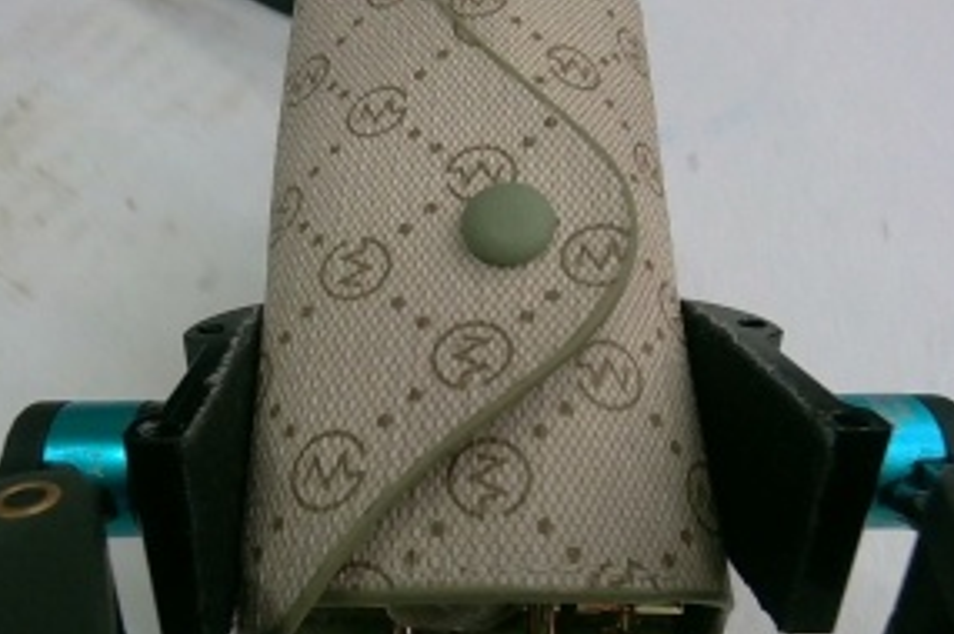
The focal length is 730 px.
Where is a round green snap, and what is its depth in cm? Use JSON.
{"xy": [508, 218], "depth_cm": 8.7}
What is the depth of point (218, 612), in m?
0.082
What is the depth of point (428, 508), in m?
0.081
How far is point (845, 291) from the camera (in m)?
0.177
